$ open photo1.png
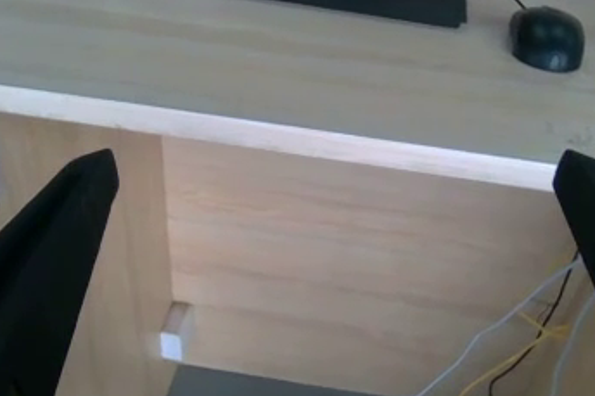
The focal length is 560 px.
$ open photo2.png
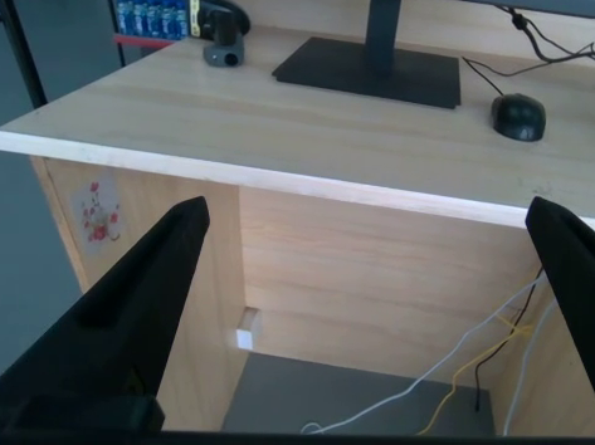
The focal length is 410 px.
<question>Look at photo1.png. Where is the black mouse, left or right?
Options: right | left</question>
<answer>right</answer>
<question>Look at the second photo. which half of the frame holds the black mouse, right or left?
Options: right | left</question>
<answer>right</answer>
